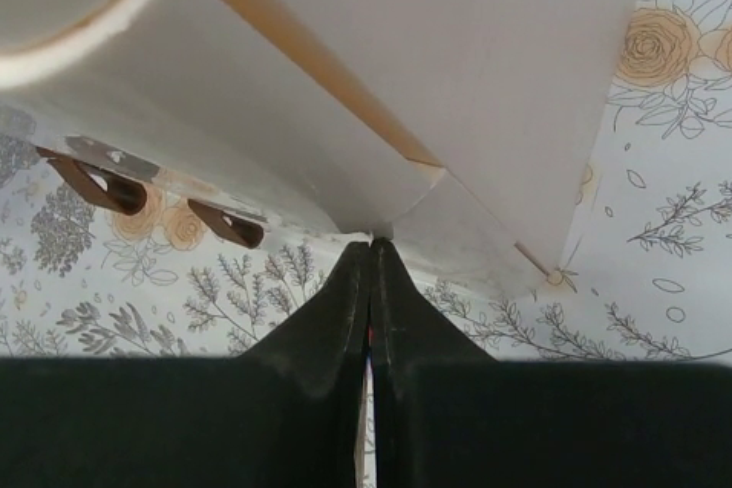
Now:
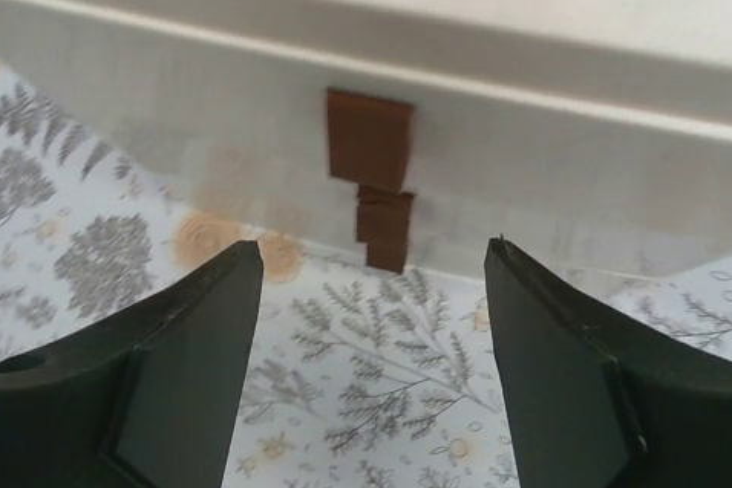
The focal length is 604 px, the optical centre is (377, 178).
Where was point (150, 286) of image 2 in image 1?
[90, 245]
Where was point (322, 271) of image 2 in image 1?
[219, 242]
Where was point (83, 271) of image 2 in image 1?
[48, 227]
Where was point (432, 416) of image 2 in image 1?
hidden
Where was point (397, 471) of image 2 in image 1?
hidden
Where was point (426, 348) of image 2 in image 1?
hidden
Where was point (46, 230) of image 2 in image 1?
[31, 190]
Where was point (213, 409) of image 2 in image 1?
on the gripper
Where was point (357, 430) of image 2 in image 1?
hidden
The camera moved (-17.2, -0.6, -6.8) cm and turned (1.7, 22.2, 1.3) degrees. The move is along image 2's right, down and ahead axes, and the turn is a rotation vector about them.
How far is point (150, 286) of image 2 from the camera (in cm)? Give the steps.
Same point in image 1: (90, 245)
Lens distortion: small
Corrected for the turn = (90, 245) rotated by (-1.7, -22.2, -1.3) degrees = (-285, 301)
Parallax in x = -285 - 150 = -435 px
Pixels from centre = -285 - 377 = -662 px
Depth = (focal length * move right - pixels from centre * move ahead) / parallax = (604 * (-17.2) - (-662) * (-6.8)) / (-435) = (-10388.8 - 4501.6) / (-435) = -14890.4 / (-435) = 34.2 cm
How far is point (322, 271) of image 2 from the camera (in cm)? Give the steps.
Same point in image 1: (219, 242)
Lens distortion: small
Corrected for the turn = (219, 242) rotated by (-1.7, -22.2, -1.3) degrees = (-75, 283)
Parallax in x = -75 - 322 = -397 px
Pixels from centre = -75 - 377 = -452 px
Depth = (focal length * move right - pixels from centre * move ahead) / parallax = (604 * (-17.2) - (-452) * (-6.8)) / (-397) = (-10388.8 - 3073.6) / (-397) = -13462.4 / (-397) = 33.9 cm
